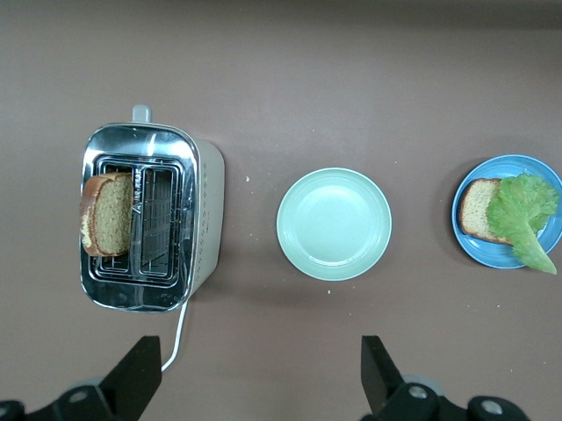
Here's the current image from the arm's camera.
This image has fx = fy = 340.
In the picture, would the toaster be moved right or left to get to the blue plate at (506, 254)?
Right
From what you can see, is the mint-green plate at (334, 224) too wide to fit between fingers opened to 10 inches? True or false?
False
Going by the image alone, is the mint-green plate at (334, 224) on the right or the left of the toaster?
Right
